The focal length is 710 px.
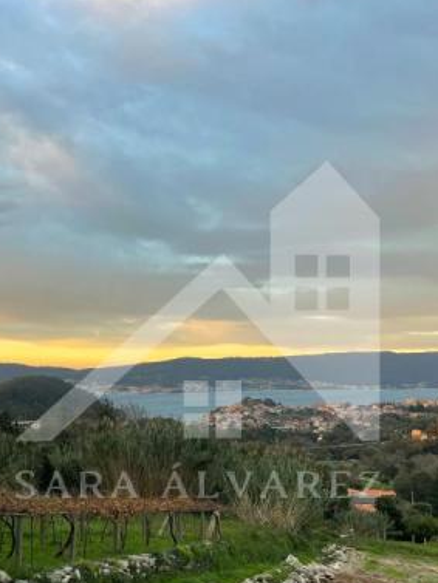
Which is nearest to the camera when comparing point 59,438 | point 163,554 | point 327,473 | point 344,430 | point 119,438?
point 163,554

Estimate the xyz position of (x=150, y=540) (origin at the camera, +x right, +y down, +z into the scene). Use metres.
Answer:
(-1.25, 4.58, 12.56)

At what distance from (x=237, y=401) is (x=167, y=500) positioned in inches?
466

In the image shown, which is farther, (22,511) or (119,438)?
(119,438)

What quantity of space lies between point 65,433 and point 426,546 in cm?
1289

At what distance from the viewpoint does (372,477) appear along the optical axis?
35.5m

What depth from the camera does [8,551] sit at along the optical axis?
33.6ft

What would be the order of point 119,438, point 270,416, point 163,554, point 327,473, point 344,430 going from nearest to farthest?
1. point 163,554
2. point 119,438
3. point 327,473
4. point 270,416
5. point 344,430

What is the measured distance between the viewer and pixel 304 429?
38458 mm

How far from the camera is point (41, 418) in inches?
846

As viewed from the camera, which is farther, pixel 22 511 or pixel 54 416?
pixel 54 416

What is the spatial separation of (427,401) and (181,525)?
5252 cm

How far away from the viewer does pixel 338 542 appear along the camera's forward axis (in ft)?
59.1

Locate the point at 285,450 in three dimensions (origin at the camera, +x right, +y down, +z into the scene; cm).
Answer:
(209, 503, 2186)

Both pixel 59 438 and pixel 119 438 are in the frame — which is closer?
pixel 119 438

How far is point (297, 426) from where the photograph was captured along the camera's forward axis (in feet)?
123

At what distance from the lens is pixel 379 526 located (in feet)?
82.1

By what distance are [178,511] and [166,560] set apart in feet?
7.09

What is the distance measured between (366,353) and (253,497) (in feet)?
49.2

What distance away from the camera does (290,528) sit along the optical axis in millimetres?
15486

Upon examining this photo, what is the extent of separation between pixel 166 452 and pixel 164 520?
2.05 meters

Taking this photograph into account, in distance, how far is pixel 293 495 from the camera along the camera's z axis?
16.9 meters

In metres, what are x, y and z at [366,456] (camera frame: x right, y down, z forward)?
(9.23, 10.46, 43.83)
